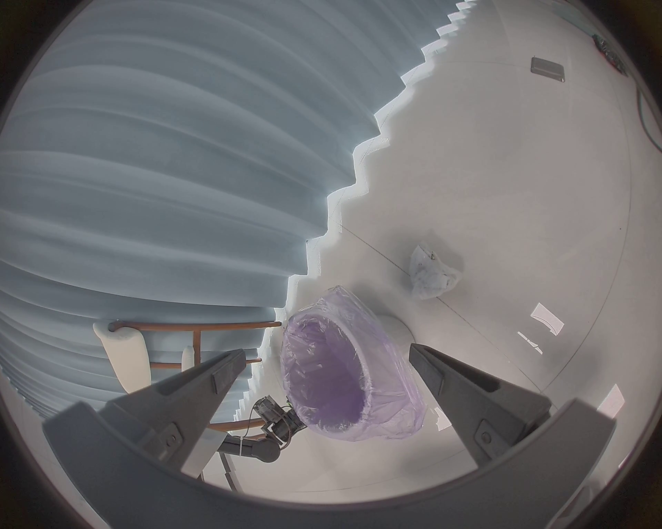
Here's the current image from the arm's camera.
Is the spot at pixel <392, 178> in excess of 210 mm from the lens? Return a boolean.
true
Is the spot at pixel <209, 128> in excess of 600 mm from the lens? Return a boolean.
false
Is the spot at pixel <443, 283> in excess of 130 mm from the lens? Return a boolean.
true
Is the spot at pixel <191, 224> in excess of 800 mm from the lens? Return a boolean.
false
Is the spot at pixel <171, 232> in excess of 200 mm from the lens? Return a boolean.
true
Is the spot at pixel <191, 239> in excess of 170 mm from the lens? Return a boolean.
true
